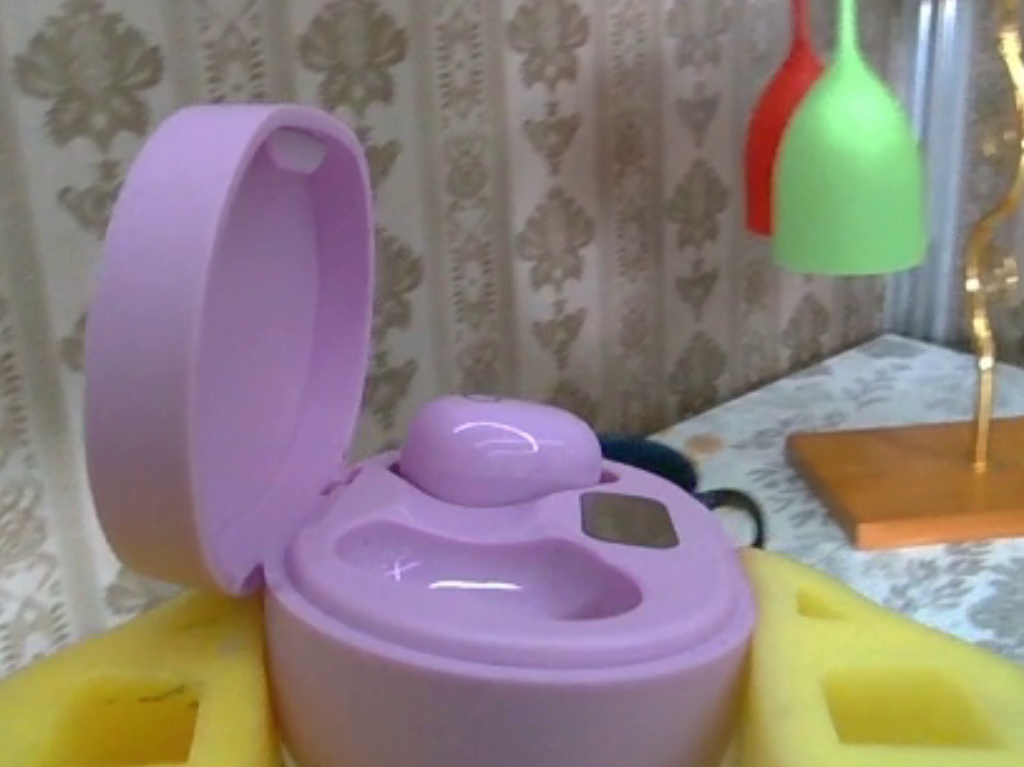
**Quick one: is the lilac earbud farther from the lens than the lilac charging case seen at <506, 682>, or closer?**
Farther.

**To get to the lid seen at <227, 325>, must the lilac charging case seen at <506, 682> move right or left in the picture?**
Left.

**Please say whether the lilac earbud appears left or right of the lid in the photo.**
Right.

